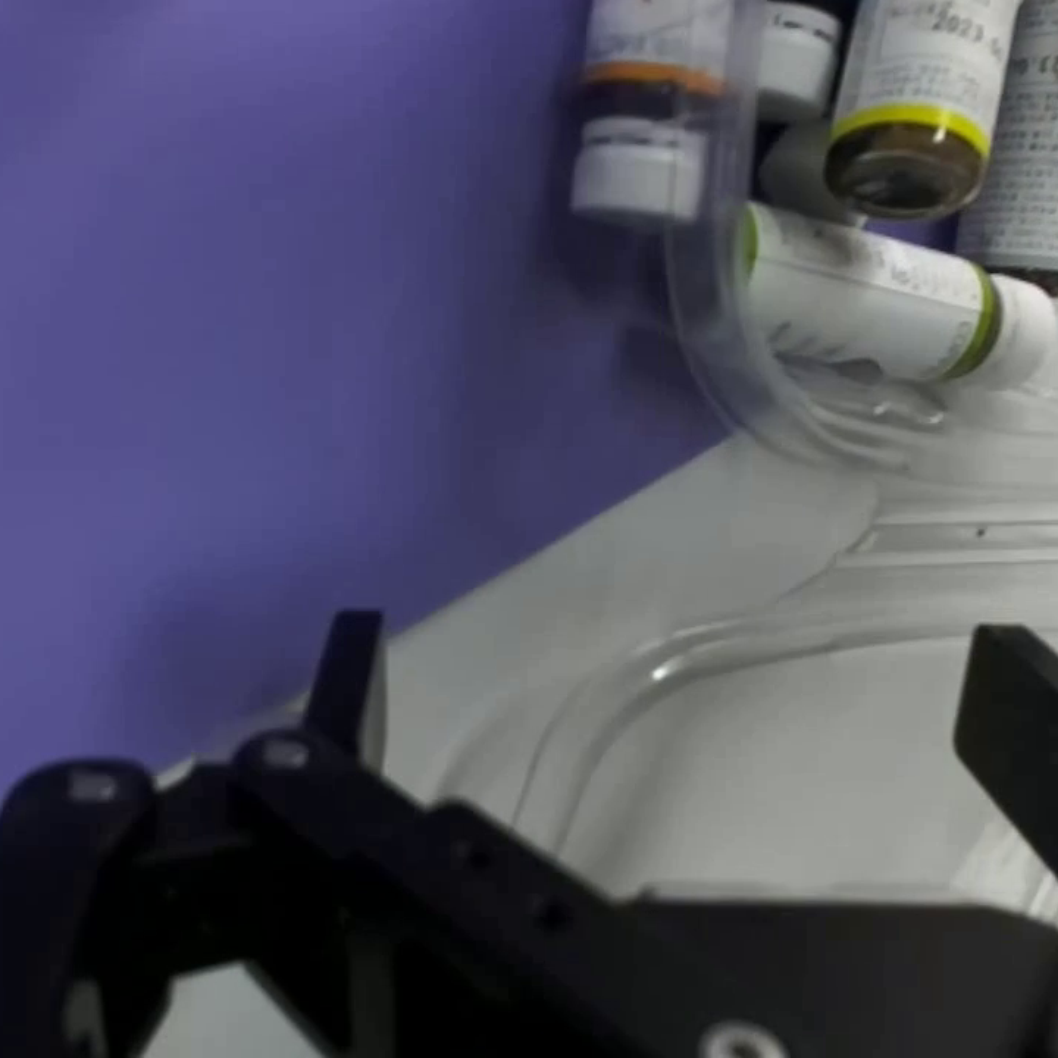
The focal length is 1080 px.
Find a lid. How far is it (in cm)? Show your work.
Pixel: (632, 178)
Endpoints: (573, 182), (701, 186)
Size in the image = √((701 - 573)² + (186 - 182)²) = 128 px
True size ≈ 2.0 cm
Distance from the camera = focal length · true size / size in the image = 1080 · 2.0 / 128 = 16.9 cm
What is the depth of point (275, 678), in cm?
17.6
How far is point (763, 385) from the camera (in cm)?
21.3
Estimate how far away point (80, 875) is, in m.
0.10
